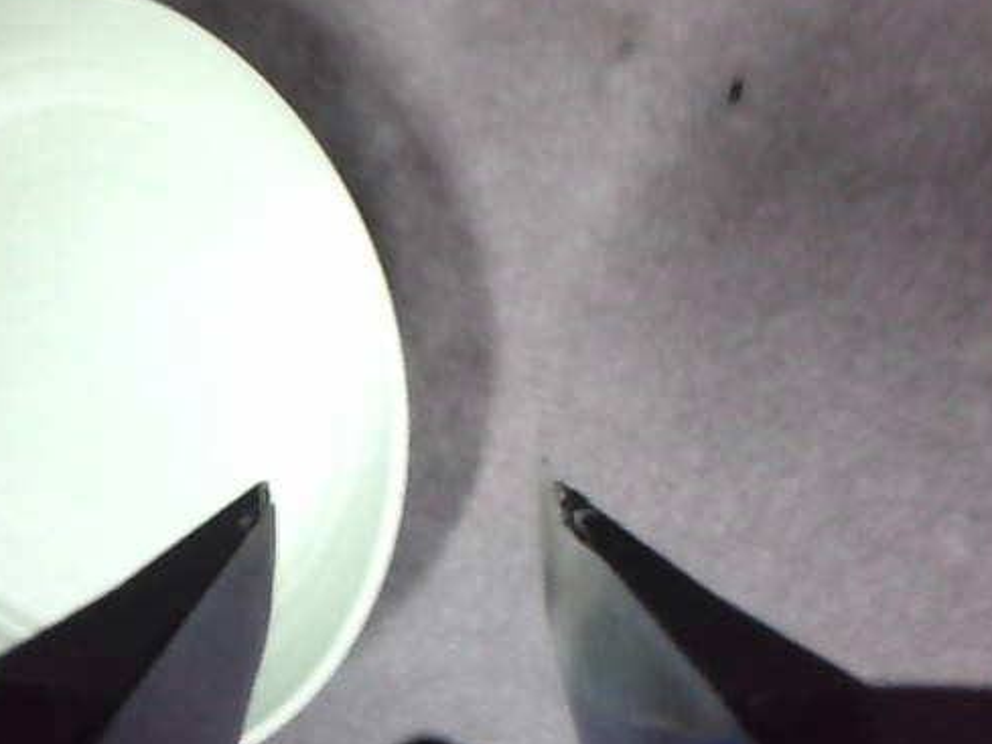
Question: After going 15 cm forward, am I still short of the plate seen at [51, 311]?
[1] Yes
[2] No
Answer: 2

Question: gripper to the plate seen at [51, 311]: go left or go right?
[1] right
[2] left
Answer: 2

